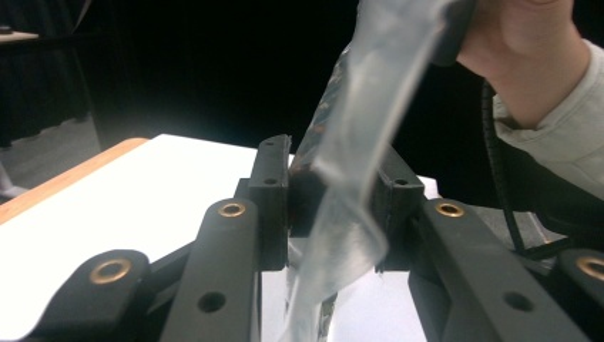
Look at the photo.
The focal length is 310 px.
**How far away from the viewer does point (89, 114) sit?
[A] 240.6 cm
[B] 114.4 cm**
[A] 240.6 cm

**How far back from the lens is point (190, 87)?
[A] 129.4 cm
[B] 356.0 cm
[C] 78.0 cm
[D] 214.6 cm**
[A] 129.4 cm

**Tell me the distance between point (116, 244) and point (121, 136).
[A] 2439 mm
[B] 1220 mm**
[B] 1220 mm

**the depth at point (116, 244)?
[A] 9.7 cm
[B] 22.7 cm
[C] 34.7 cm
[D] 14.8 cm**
[C] 34.7 cm

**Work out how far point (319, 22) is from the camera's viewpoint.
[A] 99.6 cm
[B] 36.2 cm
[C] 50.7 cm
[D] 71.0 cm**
[A] 99.6 cm

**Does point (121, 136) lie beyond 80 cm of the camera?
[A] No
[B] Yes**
[B] Yes

